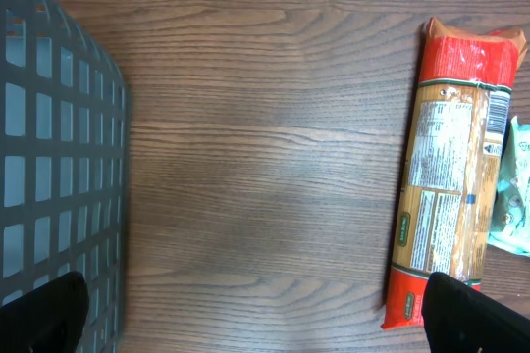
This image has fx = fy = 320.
Looking at this frame, how far are the fingertips from the white barcode label at (x=500, y=97)?
About 31.8 centimeters

Looking at the gripper, is the teal packet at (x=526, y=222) off to its left or its right?
Right

How far does the arm still need to advance before the fingertips are even with the teal packet?
About 17.4 centimeters

